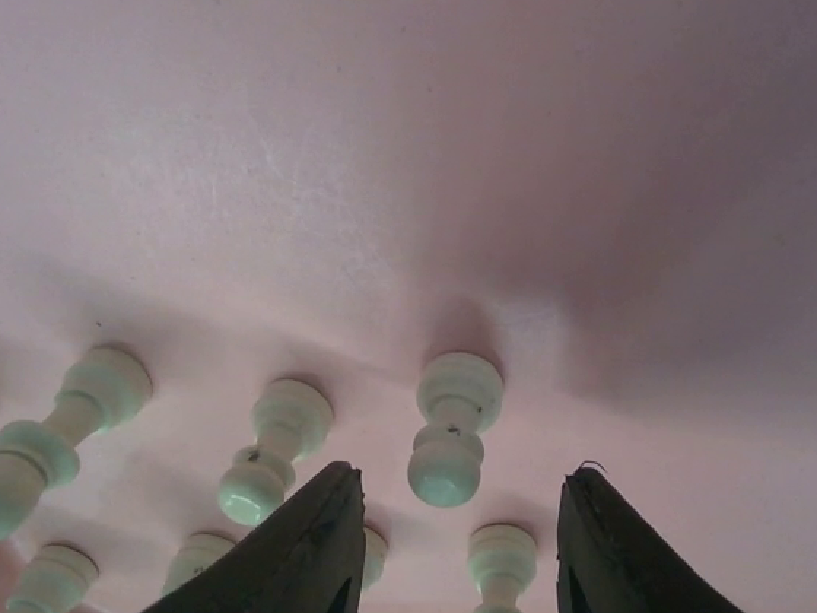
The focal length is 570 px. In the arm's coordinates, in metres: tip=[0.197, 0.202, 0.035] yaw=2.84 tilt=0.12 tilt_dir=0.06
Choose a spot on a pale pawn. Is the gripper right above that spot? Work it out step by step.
Pale pawn: pixel (454, 445)
Spot straight below the gripper: (466, 498)
Error right in the image ~ -0.003 m
Error up in the image ~ 0.009 m
Image right, in the arm's axes = (cos(yaw), sin(yaw)) = (cos(2.84), sin(2.84)) = (-0.955, 0.297)
Image up, in the arm's axes = (-sin(yaw), cos(yaw)) = (-0.297, -0.955)
Move = error right * image right + error up * image up = -0.003 * (-0.955, 0.297) + 0.009 * (-0.297, -0.955) = (0.000, -0.009) m
Goal = tip + move = (0.197, 0.202) + (0.000, -0.009) = (0.197, 0.193) m
Length of the move = sqrt(0.000**2 + (-0.009)**2) = 0.009 m
Lined up (within 0.02 m)? 0.009 < 0.02, so yes
